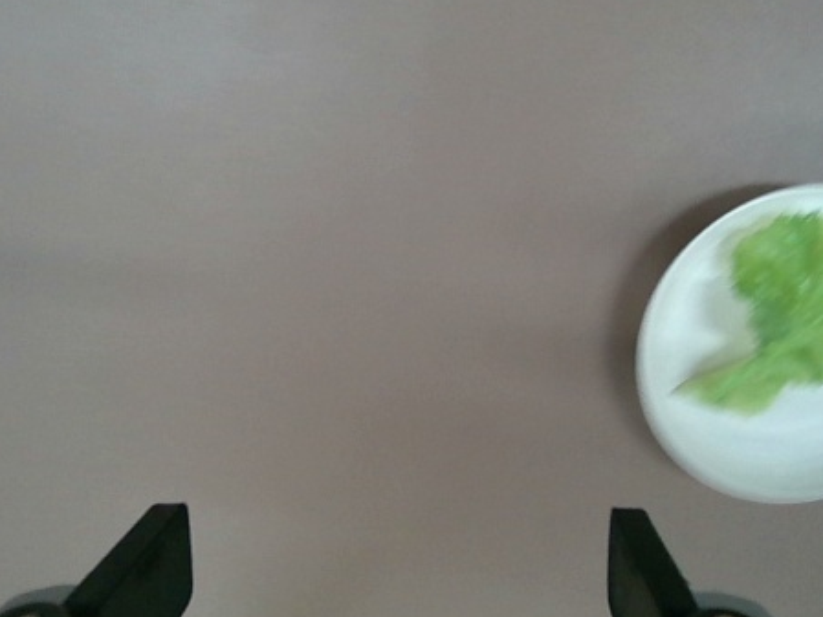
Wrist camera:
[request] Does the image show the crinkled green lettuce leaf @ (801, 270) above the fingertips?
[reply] Yes.
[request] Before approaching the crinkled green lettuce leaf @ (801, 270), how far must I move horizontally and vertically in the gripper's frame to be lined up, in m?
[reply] The gripper should go 0.256 metres to the right and 0.040 metres up.
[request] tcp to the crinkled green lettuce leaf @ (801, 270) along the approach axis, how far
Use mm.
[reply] Roughly 328 millimetres ahead of the tips.
